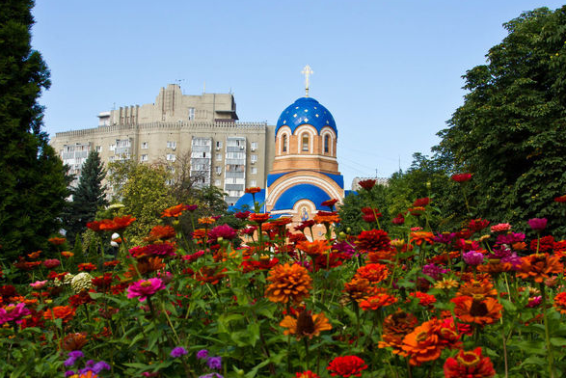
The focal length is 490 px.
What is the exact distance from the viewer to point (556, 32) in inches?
559

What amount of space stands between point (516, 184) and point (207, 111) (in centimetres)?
6063

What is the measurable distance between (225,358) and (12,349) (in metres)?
1.40

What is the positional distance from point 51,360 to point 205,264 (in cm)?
93

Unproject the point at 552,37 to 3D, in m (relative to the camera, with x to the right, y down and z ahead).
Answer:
(7.82, -4.39, 13.94)

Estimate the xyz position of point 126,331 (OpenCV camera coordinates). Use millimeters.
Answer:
(-852, 781, 2725)

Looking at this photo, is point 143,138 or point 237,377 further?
point 143,138

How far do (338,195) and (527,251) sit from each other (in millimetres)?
29857

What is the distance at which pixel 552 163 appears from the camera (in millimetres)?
14031

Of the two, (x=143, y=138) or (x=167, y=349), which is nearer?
(x=167, y=349)

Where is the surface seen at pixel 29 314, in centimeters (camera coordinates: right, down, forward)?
(-140, 70, 277)

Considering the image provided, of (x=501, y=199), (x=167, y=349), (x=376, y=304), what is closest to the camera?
(x=376, y=304)

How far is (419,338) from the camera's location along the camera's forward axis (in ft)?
5.10

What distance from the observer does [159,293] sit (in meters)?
2.39

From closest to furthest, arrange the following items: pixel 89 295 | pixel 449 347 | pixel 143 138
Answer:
pixel 449 347
pixel 89 295
pixel 143 138

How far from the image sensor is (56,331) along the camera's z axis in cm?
299

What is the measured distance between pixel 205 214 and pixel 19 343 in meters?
25.7

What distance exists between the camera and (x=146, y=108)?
72792 millimetres

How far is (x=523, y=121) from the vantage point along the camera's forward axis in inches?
620

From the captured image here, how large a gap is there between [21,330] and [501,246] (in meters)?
3.09

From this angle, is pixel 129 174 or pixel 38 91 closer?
pixel 38 91

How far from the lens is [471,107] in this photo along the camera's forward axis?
18395 mm

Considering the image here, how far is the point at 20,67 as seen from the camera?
869 centimetres
